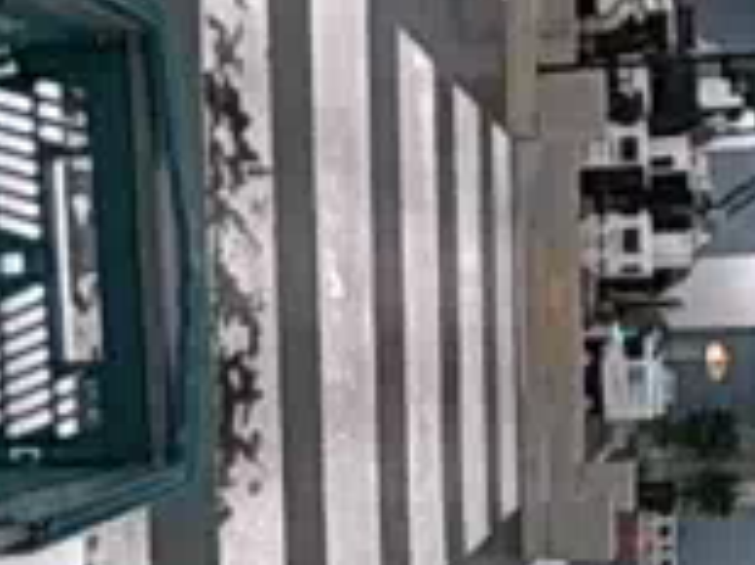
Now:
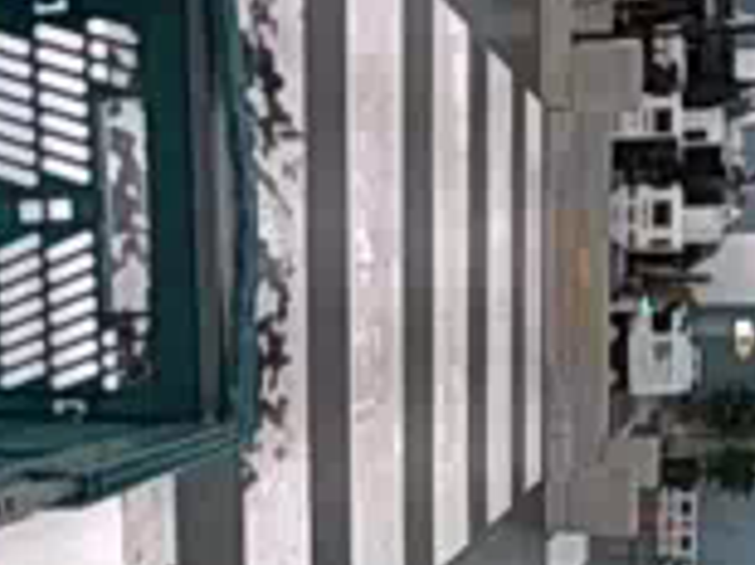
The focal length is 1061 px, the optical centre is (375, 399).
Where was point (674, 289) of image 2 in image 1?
[646, 315]
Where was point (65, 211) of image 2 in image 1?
[18, 265]
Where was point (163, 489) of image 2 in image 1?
[136, 527]
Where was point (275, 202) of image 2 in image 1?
[244, 239]
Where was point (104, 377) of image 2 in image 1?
[59, 424]
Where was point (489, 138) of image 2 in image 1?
[457, 172]
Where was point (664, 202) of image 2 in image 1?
[633, 228]
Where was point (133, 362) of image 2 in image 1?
[87, 408]
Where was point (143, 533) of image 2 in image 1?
out of view
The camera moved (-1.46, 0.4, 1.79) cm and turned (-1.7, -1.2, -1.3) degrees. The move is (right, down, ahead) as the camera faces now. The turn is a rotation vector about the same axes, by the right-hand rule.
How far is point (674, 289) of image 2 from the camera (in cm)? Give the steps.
Match in image 1: (646, 315)
Lens distortion: small
Without the rotation = (646, 315) rotated by (1.7, 1.2, 1.3) degrees = (673, 289)
Parallax in x = 673 - 674 = -1 px, too small to triangulate
Depth ≈ 992.4 cm
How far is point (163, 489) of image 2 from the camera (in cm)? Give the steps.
Match in image 1: (136, 527)
Lens distortion: small
Without the rotation = (136, 527) rotated by (1.7, 1.2, 1.3) degrees = (157, 490)
Parallax in x = 157 - 163 = -6 px, too small to triangulate
Depth ≈ 217.2 cm
